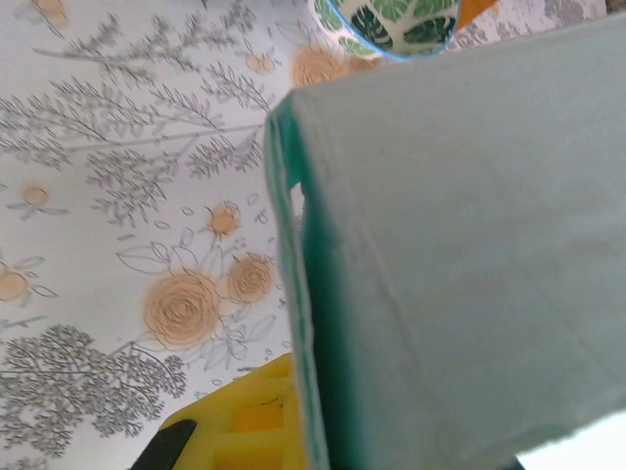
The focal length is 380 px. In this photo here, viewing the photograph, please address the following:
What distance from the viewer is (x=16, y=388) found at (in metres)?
0.171

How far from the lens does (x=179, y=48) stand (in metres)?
0.214

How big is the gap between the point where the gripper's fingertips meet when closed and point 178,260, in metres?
0.141

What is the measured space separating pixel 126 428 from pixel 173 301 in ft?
0.220

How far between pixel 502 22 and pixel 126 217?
15.46 inches

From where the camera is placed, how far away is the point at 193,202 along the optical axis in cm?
21.5

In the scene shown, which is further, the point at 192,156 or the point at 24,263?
the point at 192,156

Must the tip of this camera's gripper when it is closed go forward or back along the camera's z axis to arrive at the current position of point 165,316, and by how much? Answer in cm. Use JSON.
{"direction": "forward", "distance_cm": 11.1}

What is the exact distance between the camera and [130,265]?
0.646ft

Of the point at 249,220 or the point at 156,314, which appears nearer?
the point at 156,314

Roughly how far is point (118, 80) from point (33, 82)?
0.121 ft

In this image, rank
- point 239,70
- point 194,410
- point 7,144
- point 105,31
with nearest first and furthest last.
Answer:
point 194,410
point 7,144
point 105,31
point 239,70

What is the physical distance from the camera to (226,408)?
70 millimetres

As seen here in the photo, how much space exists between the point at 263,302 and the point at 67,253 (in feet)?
0.351

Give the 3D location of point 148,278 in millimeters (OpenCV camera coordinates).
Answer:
(-89, 23, 201)

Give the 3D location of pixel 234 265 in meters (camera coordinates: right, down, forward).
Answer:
(-0.049, 0.018, 0.226)

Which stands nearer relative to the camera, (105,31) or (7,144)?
(7,144)

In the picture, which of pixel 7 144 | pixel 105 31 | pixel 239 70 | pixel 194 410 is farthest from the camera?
pixel 239 70

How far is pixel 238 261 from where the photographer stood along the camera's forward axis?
8.93 inches

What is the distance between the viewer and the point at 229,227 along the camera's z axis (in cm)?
22.5

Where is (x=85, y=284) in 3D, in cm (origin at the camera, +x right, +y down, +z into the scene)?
(-11.4, 2.4, 18.6)

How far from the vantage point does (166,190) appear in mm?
208

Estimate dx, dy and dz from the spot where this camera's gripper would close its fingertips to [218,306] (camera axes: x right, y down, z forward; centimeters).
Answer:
(-5.8, 0.7, 12.6)

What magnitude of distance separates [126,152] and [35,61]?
0.182 ft

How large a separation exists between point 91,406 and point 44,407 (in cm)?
1.9

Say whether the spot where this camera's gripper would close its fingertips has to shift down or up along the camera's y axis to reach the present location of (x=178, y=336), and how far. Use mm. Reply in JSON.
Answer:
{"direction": "down", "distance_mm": 21}

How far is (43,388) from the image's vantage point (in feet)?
0.577
